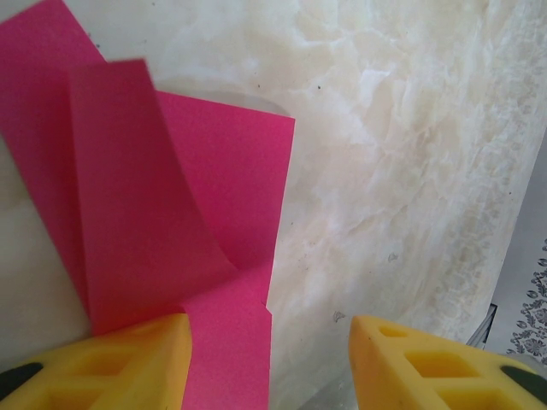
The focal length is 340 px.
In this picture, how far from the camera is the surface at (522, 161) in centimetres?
40.6 centimetres
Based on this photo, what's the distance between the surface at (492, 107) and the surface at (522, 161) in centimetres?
20.7 centimetres
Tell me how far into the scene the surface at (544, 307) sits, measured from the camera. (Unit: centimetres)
54.4 centimetres
